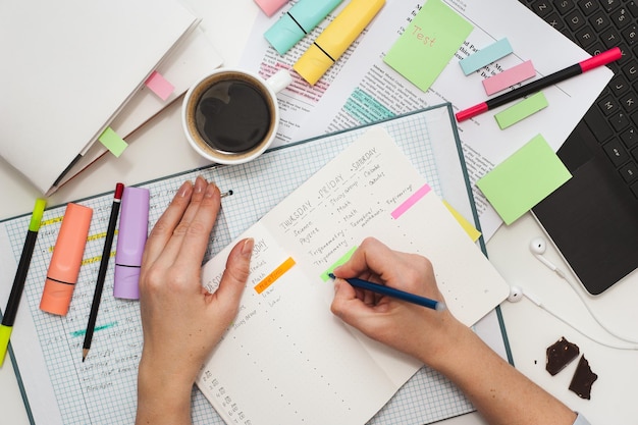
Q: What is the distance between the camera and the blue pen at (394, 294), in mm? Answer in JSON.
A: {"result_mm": 681}
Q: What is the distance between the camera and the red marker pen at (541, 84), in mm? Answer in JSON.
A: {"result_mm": 753}
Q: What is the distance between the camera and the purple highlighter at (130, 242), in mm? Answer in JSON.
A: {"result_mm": 740}
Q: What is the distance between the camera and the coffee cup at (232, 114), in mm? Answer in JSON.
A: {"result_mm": 722}
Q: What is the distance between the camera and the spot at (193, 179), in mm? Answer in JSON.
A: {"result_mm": 752}
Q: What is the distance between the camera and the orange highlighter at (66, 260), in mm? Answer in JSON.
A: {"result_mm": 748}
